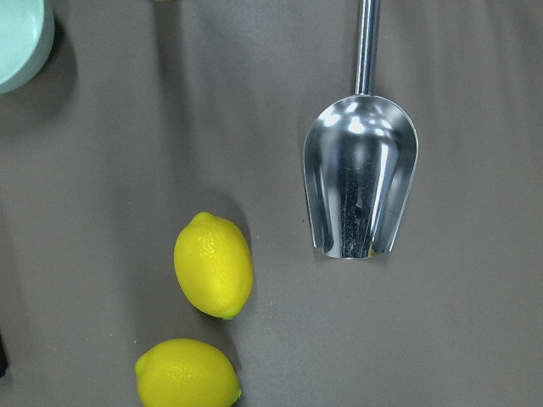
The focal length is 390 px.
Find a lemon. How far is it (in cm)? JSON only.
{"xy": [212, 254], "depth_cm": 31.2}
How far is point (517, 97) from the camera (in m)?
0.37
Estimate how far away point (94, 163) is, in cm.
37.3
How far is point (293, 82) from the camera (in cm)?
37.3
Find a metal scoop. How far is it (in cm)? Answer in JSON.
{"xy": [361, 148], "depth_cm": 33.1}
